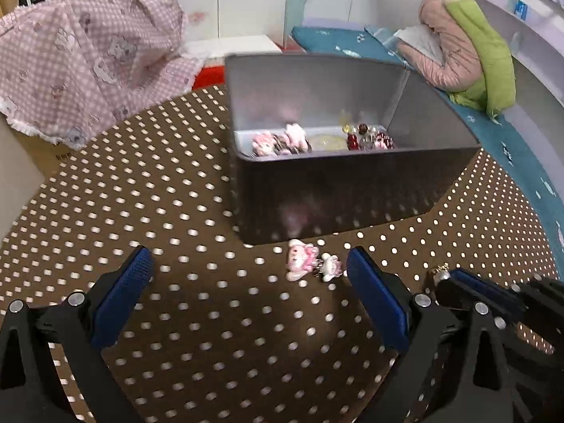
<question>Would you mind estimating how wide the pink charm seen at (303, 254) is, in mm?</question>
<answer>16 mm</answer>
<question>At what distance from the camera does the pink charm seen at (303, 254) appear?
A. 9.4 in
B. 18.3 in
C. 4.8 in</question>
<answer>C</answer>
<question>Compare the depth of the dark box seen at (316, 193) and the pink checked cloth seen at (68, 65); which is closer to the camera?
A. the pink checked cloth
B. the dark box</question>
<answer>B</answer>
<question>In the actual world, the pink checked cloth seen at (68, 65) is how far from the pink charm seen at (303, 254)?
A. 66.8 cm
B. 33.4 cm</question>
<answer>A</answer>
